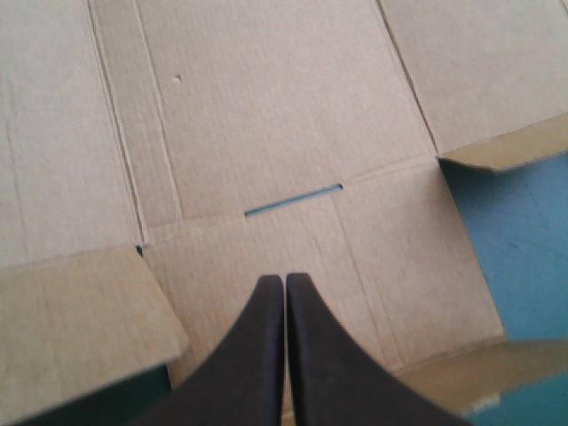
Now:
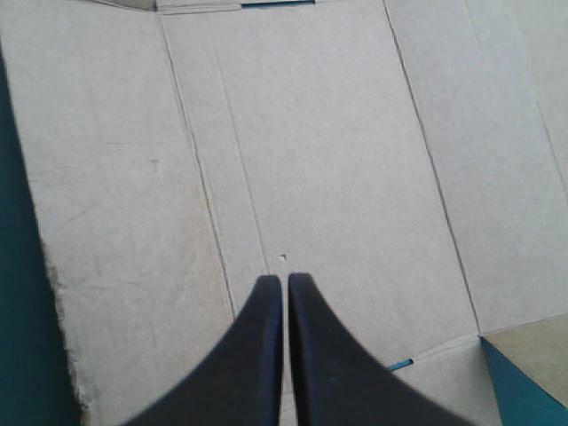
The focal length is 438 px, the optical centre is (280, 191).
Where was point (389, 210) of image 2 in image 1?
[310, 22]
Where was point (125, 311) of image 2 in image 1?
[3, 133]
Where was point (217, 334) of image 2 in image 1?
[101, 155]
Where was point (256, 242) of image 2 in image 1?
[145, 64]
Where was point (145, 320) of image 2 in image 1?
[24, 142]
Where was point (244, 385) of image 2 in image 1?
on the gripper
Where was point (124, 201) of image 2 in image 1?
[6, 31]
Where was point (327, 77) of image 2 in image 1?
out of view
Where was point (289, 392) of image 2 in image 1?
[183, 215]
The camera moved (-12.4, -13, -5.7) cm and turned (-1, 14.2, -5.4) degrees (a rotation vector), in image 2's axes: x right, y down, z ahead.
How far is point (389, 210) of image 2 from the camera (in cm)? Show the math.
Match in image 1: (310, 22)
Lens distortion: small
Corrected for the turn = (310, 22) rotated by (1, -14.2, 5.4) degrees = (217, 10)
Shift in y = 10 - 210 = -200 px
Pixels from centre = 10 - 191 = -181 px
Depth = (focal length × move down - pixels from centre × move ahead) / shift = (438 × (-13) - (-181) × (-5.7)) / (-200) = (-5694 - 1031.7) / (-200) = -6725.7 / (-200) = 33.6 cm
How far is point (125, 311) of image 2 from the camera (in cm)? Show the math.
Match in image 1: (3, 133)
Lens distortion: small
Corrected for the turn = (3, 133) rotated by (1, -14.2, 5.4) degrees = (-173, 73)
Shift in x = -173 - 125 = -298 px
Pixels from centre = -173 - 280 = -453 px
Depth = (focal length × move right - pixels from centre × move ahead) / shift = (438 × (-12.4) - (-453) × (-5.7)) / (-298) = (-5431.2 - 2582.1) / (-298) = -8013.3 / (-298) = 26.9 cm
